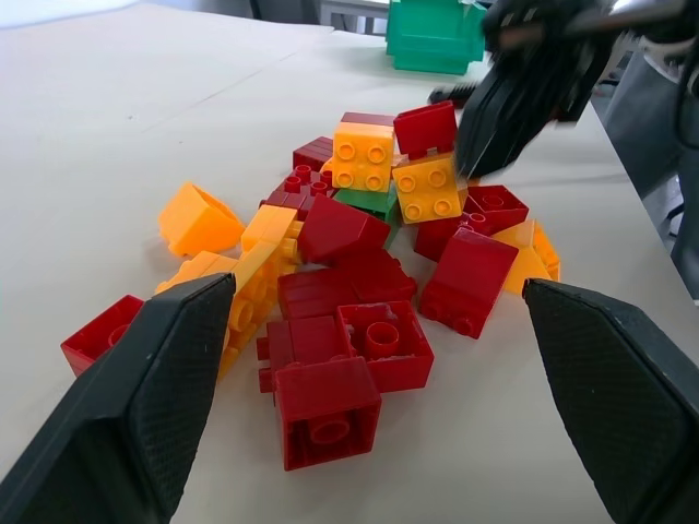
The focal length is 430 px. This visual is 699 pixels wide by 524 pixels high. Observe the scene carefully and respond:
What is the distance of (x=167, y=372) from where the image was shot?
6.6 centimetres

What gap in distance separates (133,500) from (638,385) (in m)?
0.077

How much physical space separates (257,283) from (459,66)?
476mm

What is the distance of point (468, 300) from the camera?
0.591ft

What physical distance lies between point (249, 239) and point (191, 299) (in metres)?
0.111

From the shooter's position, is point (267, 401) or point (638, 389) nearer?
point (638, 389)

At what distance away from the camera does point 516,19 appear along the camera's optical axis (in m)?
0.172

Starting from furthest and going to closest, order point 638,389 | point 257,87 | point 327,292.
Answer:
point 257,87, point 327,292, point 638,389

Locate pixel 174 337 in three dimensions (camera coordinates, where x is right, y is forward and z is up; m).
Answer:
(-0.028, 0.069, -0.012)

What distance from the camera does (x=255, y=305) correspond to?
17.4 centimetres

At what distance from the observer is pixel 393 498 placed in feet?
0.426

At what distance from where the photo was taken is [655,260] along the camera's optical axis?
0.245 m

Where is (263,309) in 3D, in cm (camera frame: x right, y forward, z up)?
(-3.6, 18.3, -1.9)

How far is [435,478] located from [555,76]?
0.166m

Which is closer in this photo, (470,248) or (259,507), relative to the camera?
(259,507)

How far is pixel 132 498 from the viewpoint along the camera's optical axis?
6.1cm

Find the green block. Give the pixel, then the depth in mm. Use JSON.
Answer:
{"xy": [367, 199], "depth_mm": 206}

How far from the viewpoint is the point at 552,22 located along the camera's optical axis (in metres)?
0.170
